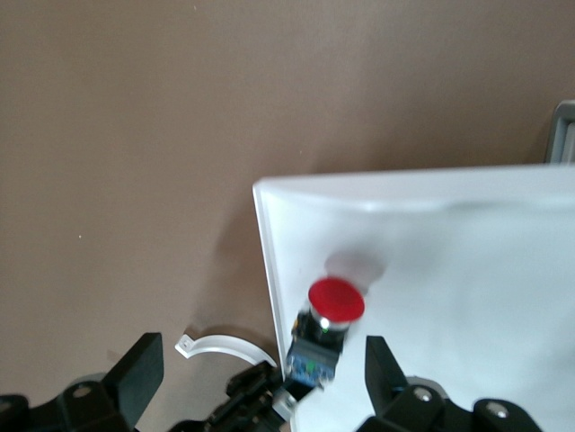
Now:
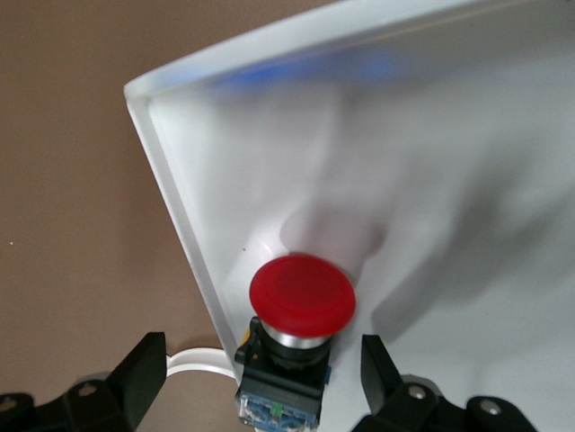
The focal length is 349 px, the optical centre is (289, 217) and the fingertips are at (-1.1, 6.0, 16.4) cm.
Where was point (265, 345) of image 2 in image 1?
[311, 326]
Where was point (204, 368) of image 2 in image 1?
[224, 351]
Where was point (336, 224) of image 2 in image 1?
[357, 261]
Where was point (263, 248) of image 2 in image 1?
[312, 271]
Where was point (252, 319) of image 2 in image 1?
[300, 311]
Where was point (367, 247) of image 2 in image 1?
[373, 277]
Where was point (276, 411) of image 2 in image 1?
[309, 368]
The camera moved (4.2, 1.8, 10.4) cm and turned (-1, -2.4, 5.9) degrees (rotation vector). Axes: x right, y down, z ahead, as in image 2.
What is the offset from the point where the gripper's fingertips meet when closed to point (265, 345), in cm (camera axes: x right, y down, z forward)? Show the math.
Same point in image 1: (311, 326)
Lens distortion: small
With the camera's turn undone = (311, 326) rotated by (1, 2.4, -5.9) degrees = (336, 316)
Disparity in x = 336 - 265 = 71 px
Pixels from centre = 336 - 289 = 47 px
Depth = (focal length * move right - pixels from centre * move ahead) / disparity = (349 * 4.2 - 47 * 10.4) / 71 = (1465.8 - 488.8) / 71 = 977 / 71 = 13.8 cm
Right of the camera = (x - centre x) * depth / focal length = (265 - 289) * 13.8 / 349 = -0.9 cm
Down from the camera = (y - centre y) * depth / focal length = (345 - 217) * 13.8 / 349 = 5.1 cm
Offset = (right, down, depth) - fingertips = (-0.9, 5.1, 13.8) - (-1.1, 6.0, 16.4) = (0.2, -0.9, -2.6) cm
Between the fingers? maybe
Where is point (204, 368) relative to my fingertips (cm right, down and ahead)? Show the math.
Same point in image 1: (224, 351)
Lens distortion: small
With the camera's turn undone = (224, 351) rotated by (1, 2.4, -5.9) degrees = (253, 348)
Disparity in x = 253 - 204 = 49 px
Pixels from centre = 253 - 289 = -36 px
Depth = (focal length * move right - pixels from centre * move ahead) / disparity = (349 * 4.2 - (-36) * 10.4) / 49 = (1465.8 - (-374.4)) / 49 = 1840.2 / 49 = 37.6 cm
Right of the camera: about -9.3 cm
Down from the camera: about 16.4 cm
Offset = (right, down, depth) - fingertips = (-9.3, 16.4, 37.6) - (-1.1, 6.0, 16.4) = (-8.2, 10.4, 21.2) cm
Between the fingers? no
